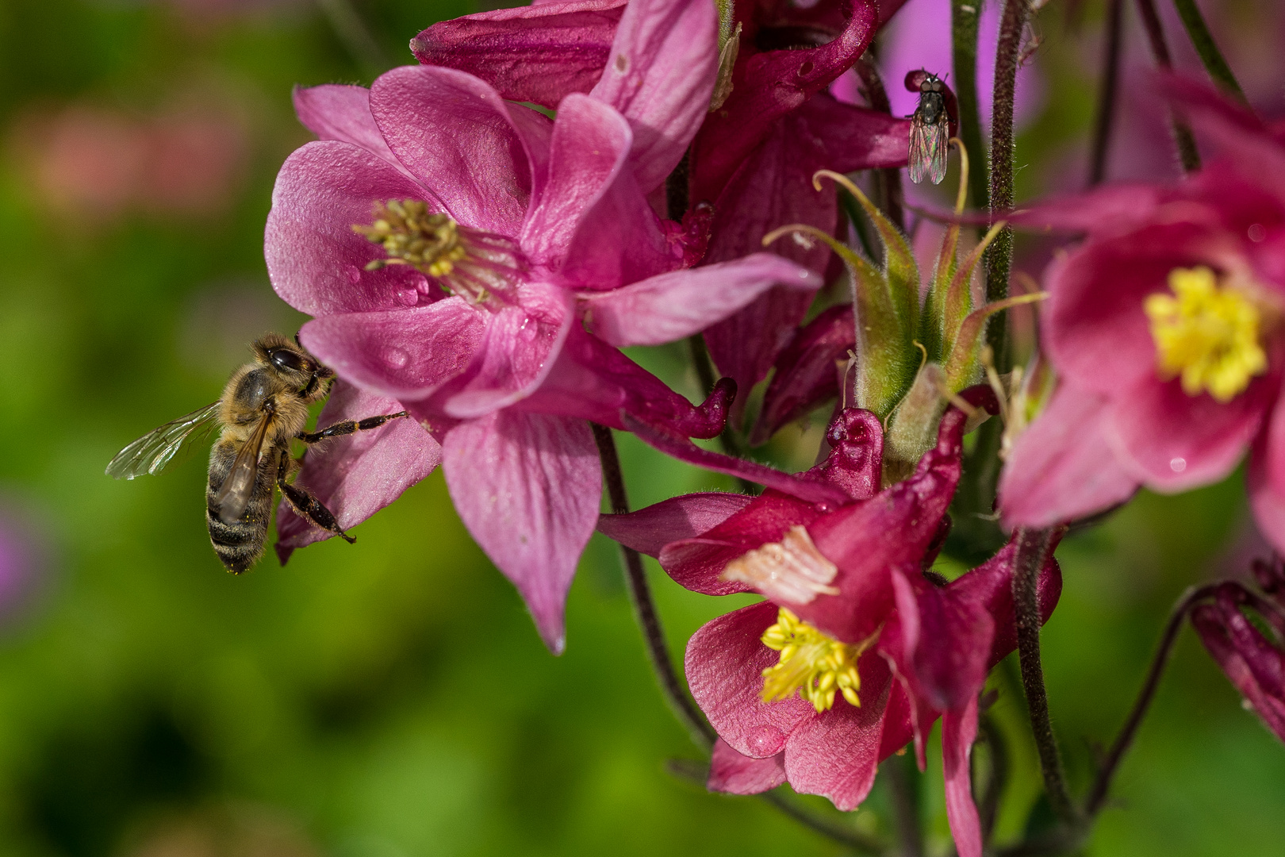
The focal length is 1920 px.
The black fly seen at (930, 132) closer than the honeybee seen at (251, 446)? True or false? true
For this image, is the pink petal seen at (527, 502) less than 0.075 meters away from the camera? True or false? false
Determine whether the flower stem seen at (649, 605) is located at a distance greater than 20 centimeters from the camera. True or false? false
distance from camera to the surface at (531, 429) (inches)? 3.9 inches
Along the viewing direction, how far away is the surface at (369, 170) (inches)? 4.2 inches
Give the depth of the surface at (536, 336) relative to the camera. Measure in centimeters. 10.4 centimeters
